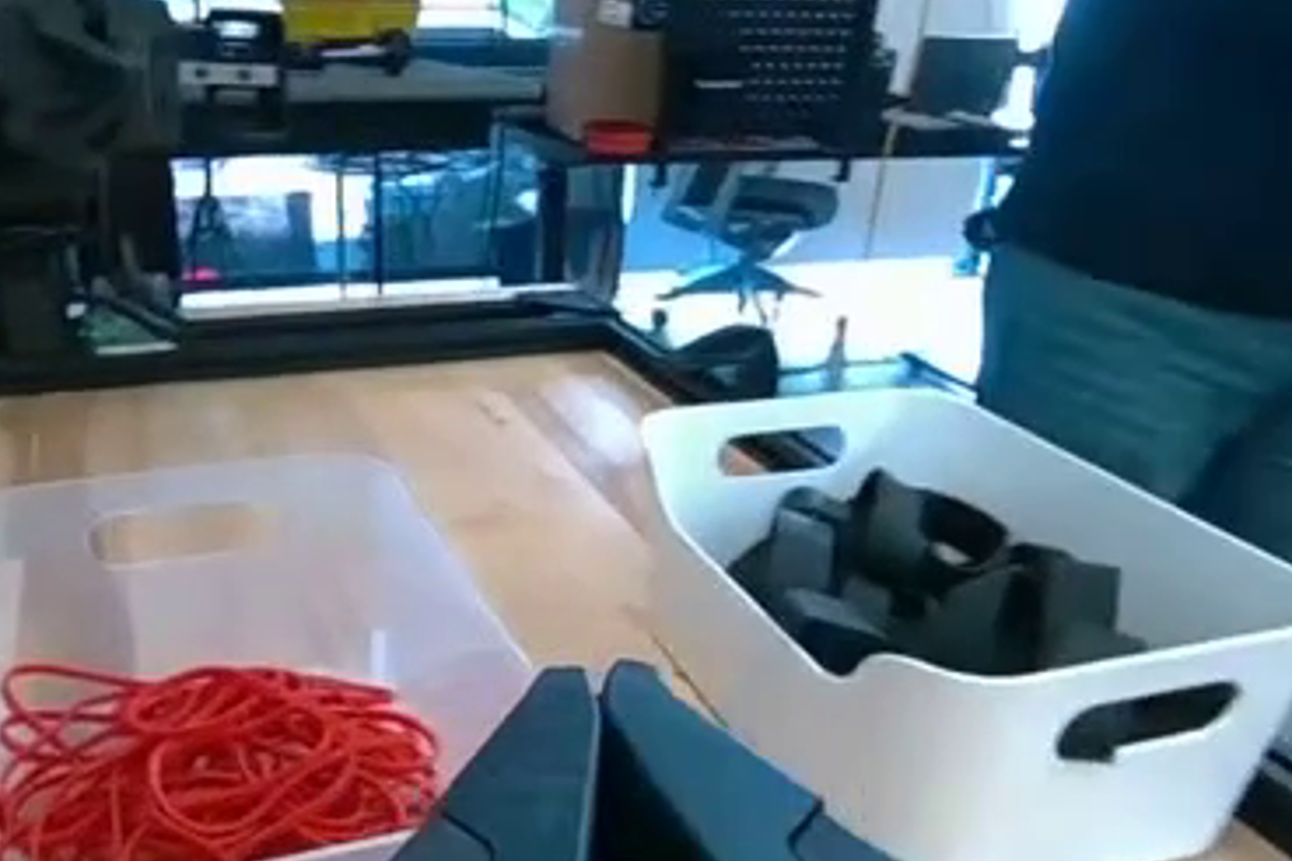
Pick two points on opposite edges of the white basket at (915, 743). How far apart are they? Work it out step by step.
Real size ~ 20.8 cm
Opposite edges: (660, 493), (1240, 789)
Size in the image = sqrt((1240 - 660)**2 + (789 - 493)**2) = 651 px
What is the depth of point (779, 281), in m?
3.480
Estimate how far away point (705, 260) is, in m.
3.523
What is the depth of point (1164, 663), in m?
0.276
